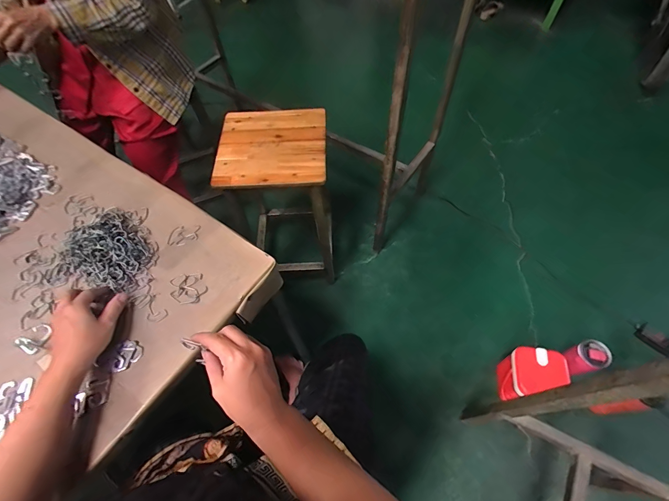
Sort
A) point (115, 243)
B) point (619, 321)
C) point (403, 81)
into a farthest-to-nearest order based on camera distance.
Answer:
point (619, 321), point (403, 81), point (115, 243)

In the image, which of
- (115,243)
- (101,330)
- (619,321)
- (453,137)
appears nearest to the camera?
(101,330)

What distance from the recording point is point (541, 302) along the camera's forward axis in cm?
139.9

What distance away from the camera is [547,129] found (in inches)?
73.05

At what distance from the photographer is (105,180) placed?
63.4 cm

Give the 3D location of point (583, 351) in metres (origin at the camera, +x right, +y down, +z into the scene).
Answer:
(0.811, 0.329, 1.097)

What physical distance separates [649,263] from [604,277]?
228 millimetres

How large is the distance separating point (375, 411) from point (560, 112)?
1.887 meters

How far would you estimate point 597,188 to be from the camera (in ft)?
5.462

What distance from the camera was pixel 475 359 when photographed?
4.147ft

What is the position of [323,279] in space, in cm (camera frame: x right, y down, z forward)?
(-4.5, 11.7, 136.1)

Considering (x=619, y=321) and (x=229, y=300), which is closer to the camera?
(x=229, y=300)

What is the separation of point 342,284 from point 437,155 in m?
0.912

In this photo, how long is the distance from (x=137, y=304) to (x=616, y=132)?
88.29 inches

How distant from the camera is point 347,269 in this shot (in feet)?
4.768

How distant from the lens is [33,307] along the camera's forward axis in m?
0.537

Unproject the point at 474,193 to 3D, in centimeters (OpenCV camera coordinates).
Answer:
(70.1, -28.9, 168.8)

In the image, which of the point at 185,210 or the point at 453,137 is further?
the point at 453,137

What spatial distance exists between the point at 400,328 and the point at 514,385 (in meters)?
0.407

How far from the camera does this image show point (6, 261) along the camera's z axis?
23.04 inches

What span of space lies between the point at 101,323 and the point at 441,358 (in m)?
1.088

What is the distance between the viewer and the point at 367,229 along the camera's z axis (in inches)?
61.03

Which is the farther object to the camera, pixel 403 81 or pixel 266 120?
pixel 266 120
